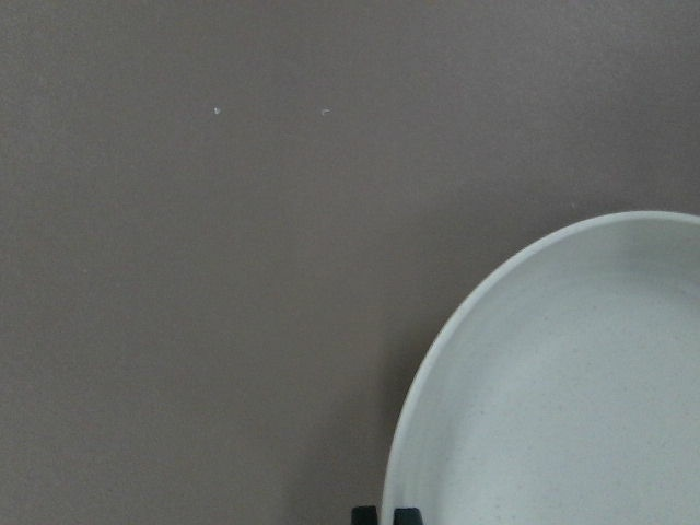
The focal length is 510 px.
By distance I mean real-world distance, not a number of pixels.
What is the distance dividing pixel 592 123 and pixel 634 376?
0.10 meters

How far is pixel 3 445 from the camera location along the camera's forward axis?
0.17 metres

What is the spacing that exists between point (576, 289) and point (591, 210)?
35mm

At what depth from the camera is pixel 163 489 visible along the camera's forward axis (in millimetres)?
170

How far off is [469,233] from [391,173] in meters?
0.04

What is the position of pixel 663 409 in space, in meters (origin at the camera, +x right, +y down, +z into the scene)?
(0.120, 0.055, 0.194)

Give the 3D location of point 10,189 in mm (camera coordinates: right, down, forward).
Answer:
(-117, -26, 174)

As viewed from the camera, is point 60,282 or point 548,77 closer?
point 60,282

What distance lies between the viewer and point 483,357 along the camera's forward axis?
0.612ft

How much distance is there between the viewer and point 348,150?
192mm

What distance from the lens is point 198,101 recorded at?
18.6 cm

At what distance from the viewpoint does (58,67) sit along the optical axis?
18.1cm

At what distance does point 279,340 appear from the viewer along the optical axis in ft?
0.59

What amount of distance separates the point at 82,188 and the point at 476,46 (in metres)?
0.16

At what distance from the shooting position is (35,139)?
6.98 inches

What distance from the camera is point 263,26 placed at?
0.633 ft

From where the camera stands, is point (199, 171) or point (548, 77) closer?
point (199, 171)

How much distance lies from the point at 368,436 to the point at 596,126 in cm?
15.3

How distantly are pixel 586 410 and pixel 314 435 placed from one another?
4.04 inches

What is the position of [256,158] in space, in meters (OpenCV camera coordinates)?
(-0.035, -0.039, 0.187)
